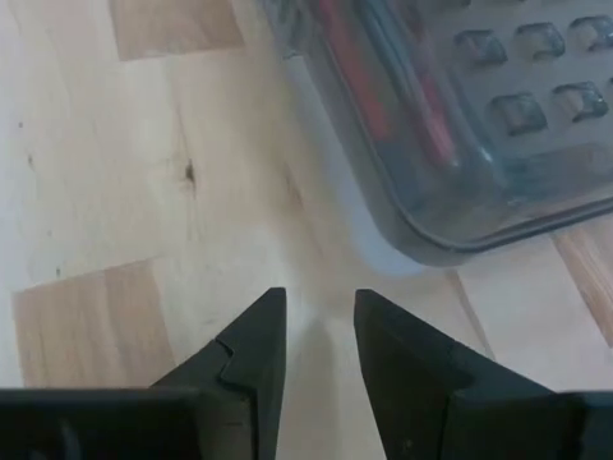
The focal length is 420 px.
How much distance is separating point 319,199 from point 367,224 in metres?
0.02

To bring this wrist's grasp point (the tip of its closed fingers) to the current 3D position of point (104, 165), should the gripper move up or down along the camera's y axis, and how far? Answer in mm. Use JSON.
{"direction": "up", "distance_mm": 40}

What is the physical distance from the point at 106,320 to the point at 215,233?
0.132ft

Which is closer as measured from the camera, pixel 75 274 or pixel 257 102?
pixel 75 274

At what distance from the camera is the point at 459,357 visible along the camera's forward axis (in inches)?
2.74

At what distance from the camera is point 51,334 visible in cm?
10.9

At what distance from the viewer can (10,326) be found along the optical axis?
107 millimetres

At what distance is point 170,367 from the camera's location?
113 mm

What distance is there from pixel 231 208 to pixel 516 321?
103mm

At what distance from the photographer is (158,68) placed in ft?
0.48

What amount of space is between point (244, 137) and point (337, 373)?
0.275 ft

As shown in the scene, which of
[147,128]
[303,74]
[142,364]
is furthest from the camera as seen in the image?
[303,74]

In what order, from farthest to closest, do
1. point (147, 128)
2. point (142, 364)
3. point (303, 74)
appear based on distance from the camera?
point (303, 74) > point (147, 128) > point (142, 364)

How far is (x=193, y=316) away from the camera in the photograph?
0.12m

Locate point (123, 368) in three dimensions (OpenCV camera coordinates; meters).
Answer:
(-0.051, 0.038, 0.110)

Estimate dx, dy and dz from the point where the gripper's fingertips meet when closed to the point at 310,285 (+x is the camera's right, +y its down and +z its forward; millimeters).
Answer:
(-3, -2, 21)

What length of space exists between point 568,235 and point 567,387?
0.184 feet

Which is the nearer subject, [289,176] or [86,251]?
[86,251]

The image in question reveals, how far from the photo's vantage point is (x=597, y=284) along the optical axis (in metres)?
0.16

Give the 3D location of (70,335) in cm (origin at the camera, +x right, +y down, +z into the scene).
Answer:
(-6.5, 2.9, 11.0)

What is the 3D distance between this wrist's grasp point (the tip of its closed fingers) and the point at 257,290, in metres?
0.03

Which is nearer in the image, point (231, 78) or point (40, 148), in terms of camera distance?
point (40, 148)

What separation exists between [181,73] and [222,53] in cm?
1.8

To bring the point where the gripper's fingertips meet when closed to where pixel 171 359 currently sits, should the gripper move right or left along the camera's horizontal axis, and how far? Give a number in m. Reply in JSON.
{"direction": "left", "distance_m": 0.042}

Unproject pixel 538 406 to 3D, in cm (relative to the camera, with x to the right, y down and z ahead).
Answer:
(2.3, 1.8, 4.2)

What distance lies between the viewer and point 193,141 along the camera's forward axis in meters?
0.14

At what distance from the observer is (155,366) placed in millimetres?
112
